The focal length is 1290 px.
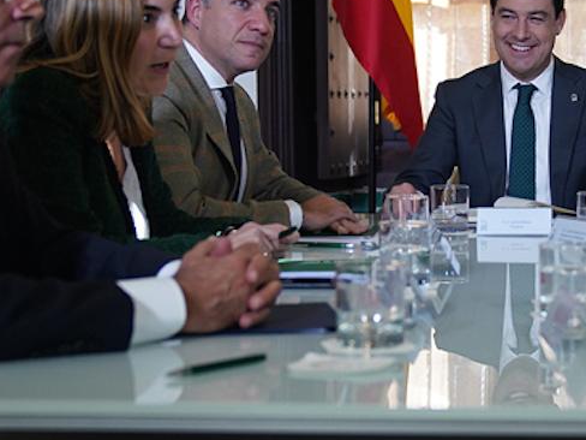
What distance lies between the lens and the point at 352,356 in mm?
1498

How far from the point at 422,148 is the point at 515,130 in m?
0.30

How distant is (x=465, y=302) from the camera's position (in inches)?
77.3

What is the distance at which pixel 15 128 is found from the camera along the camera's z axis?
92.1 inches

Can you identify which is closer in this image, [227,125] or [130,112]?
[130,112]

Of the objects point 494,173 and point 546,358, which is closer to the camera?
point 546,358

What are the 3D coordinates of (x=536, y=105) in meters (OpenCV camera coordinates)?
(0.76, -0.36, 3.97)

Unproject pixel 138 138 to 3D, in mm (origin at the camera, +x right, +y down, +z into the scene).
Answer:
(-294, -157, 2546)

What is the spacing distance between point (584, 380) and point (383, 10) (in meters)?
4.03

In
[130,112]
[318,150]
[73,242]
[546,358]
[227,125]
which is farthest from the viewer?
[318,150]

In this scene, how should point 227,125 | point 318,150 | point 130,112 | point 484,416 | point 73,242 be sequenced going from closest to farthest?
point 484,416 < point 73,242 < point 130,112 < point 227,125 < point 318,150

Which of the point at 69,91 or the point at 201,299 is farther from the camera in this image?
the point at 69,91

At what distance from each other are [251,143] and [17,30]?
6.81 feet

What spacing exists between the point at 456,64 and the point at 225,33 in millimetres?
2919

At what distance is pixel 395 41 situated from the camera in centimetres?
529

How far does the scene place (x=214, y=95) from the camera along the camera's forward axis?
3647 mm

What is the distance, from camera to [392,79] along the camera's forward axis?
17.3 ft

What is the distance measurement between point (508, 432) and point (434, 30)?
5.32 m

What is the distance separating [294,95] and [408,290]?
372 cm

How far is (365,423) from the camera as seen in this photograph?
124 centimetres

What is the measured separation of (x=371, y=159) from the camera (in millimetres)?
5505

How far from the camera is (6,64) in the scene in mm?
1828

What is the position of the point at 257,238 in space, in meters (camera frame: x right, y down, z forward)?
(-0.06, 0.03, 2.38)
